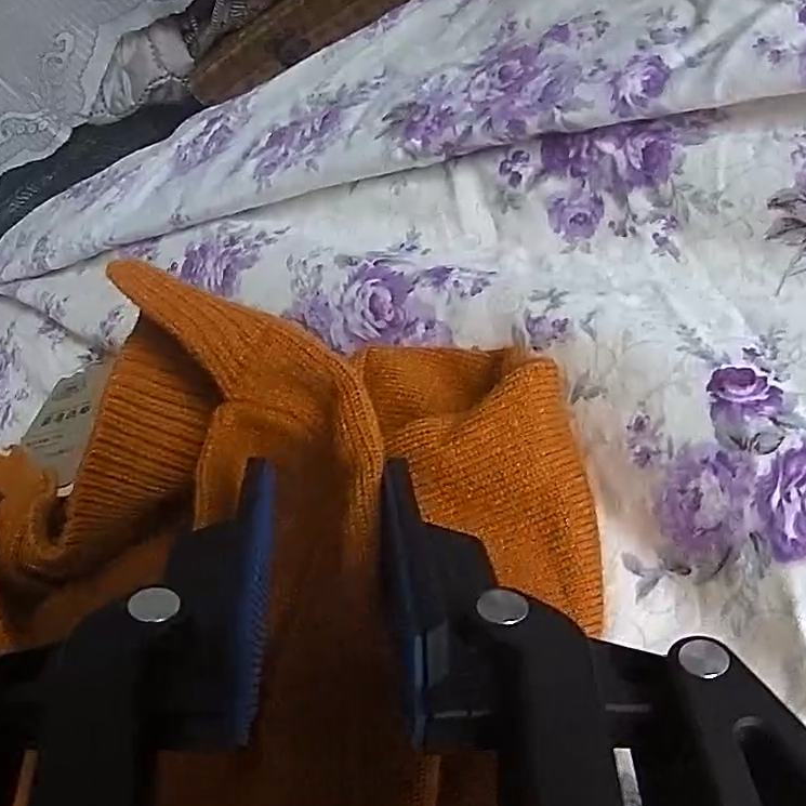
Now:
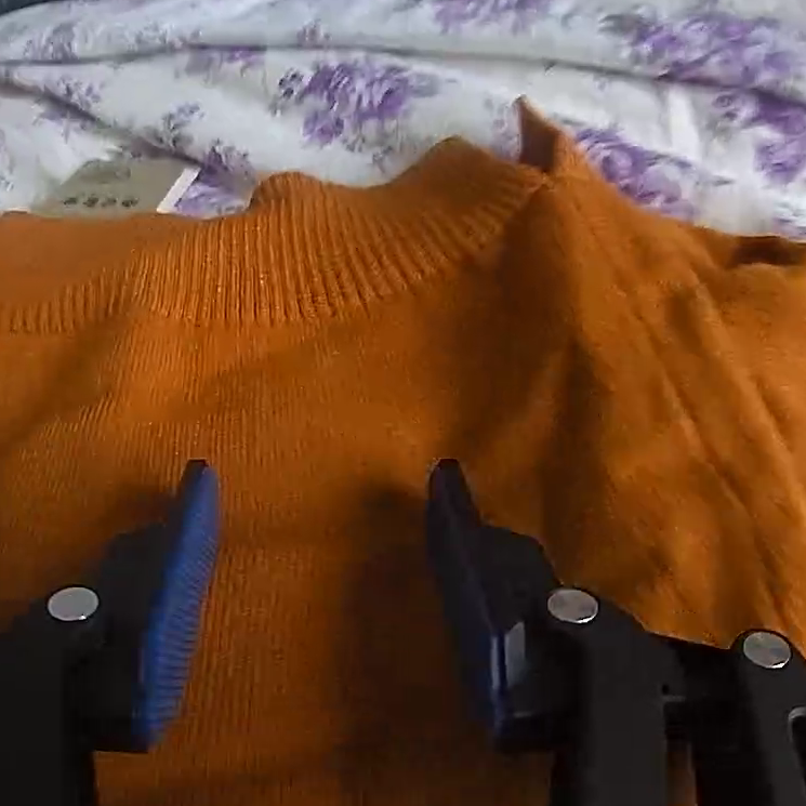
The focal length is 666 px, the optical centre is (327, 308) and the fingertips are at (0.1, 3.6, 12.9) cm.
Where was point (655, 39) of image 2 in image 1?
[422, 127]
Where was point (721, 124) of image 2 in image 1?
[507, 193]
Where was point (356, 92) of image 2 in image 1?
[207, 274]
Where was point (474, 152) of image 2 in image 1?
[274, 321]
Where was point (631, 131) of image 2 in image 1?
[426, 235]
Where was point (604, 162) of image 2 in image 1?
[371, 301]
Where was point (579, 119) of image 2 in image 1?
[364, 249]
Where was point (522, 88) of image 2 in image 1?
[330, 222]
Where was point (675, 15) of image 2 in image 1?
[467, 70]
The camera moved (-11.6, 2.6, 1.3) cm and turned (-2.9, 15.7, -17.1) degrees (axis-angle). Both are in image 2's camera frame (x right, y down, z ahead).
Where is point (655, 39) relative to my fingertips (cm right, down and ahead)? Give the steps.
In image 1: (422, 127)
Lens distortion: too large to triangulate
Depth by eye ≈ 18.9 cm
Right of the camera ≈ 10.9 cm
Down from the camera ≈ -8.9 cm
Offset = (right, down, depth) - fingertips = (10.9, -8.9, 18.9) - (0.1, 3.6, 12.9) = (10.8, -12.5, 6.0) cm
Between the fingers? no
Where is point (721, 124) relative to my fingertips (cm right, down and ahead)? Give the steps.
In image 1: (507, 193)
Lens distortion: too large to triangulate
Depth by eye ≈ 17.8 cm
Right of the camera ≈ 12.4 cm
Down from the camera ≈ -5.8 cm
Offset = (right, down, depth) - fingertips = (12.4, -5.8, 17.8) - (0.1, 3.6, 12.9) = (12.3, -9.4, 4.9) cm
Between the fingers? no
